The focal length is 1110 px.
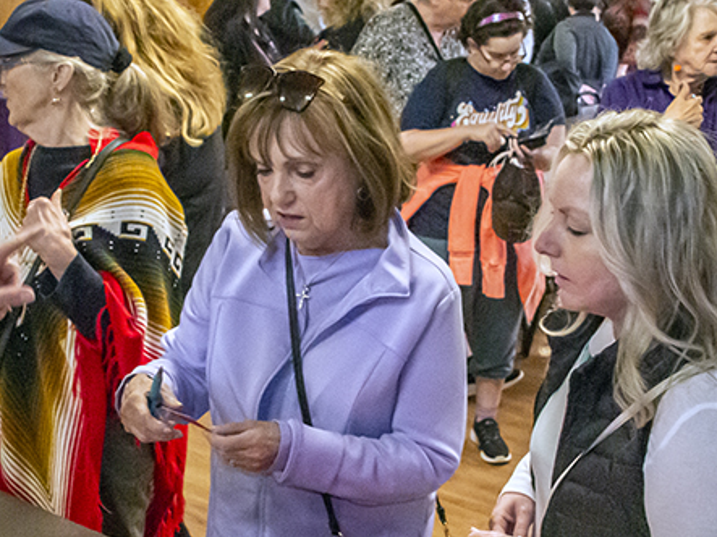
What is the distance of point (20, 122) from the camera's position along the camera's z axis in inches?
92.3

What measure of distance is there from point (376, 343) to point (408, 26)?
2.44 meters

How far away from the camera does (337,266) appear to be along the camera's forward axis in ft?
5.84

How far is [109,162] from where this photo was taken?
229cm

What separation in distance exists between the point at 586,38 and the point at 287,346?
4.62 meters

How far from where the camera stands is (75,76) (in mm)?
2321

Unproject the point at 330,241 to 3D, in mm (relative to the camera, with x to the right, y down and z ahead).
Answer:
(-46, -44, 1807)

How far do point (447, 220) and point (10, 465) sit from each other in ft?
6.53

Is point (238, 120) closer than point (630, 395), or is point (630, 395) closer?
point (630, 395)

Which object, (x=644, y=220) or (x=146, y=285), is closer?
(x=644, y=220)

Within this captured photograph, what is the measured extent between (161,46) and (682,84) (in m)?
1.82

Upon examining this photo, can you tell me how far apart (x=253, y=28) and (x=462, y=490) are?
2.62 m

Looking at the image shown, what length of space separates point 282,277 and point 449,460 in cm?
39

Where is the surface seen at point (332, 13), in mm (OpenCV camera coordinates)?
(-136, -1322, 5734)

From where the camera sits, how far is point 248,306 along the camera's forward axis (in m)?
1.80

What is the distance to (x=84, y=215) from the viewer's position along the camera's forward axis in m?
2.25

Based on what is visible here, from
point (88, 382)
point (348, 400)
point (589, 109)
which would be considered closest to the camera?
point (348, 400)

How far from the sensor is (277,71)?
1.76 meters

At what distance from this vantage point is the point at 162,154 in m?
3.49

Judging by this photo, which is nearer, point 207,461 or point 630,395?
point 630,395

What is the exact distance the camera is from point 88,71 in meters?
2.34

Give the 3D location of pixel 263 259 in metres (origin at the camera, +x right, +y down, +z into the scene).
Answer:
(-0.16, -0.01, 1.83)

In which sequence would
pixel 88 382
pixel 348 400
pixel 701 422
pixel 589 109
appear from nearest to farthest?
pixel 701 422 < pixel 348 400 < pixel 88 382 < pixel 589 109
